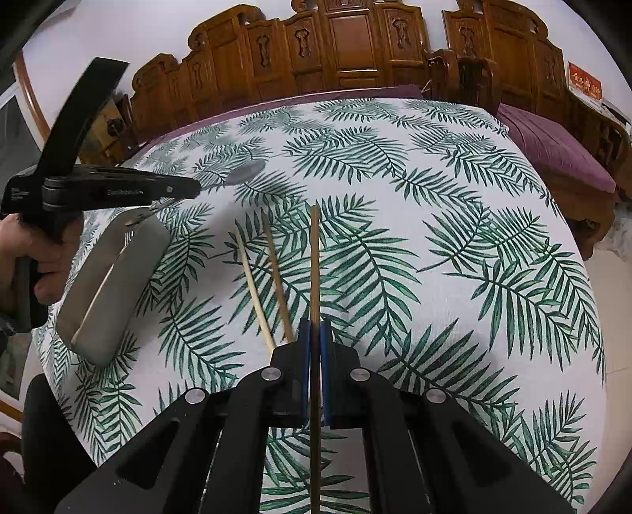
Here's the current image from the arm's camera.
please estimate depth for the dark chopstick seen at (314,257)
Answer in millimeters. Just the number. 155
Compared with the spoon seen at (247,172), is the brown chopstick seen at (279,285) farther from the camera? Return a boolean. False
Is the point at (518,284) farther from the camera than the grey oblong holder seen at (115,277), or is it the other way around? grey oblong holder seen at (115,277)
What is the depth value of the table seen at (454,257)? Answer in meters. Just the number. 0.187
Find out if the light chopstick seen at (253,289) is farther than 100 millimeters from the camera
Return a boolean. True
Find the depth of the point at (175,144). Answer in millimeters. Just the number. 617
